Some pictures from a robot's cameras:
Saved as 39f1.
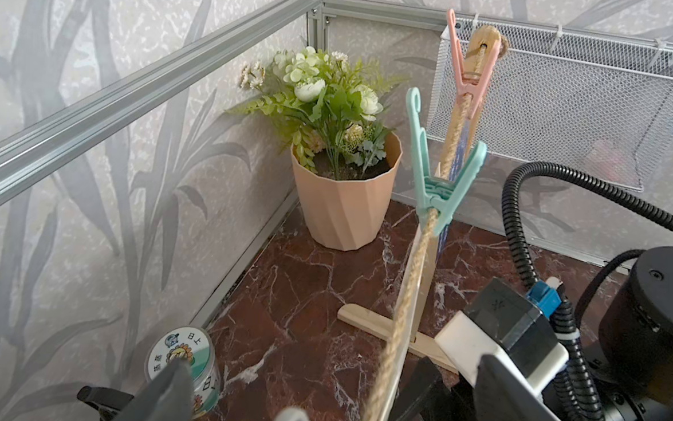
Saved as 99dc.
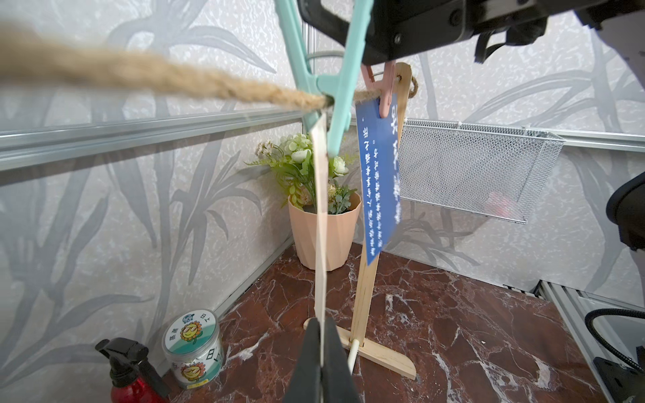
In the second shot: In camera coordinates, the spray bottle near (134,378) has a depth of 28 centimeters.
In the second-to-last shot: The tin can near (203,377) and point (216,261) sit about 22 centimeters from each other.
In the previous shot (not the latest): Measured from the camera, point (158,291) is 58 centimeters away.
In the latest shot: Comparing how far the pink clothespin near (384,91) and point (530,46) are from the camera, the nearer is the pink clothespin near (384,91).
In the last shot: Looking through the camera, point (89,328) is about 32 centimeters away.
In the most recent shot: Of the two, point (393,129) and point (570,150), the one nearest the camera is point (393,129).
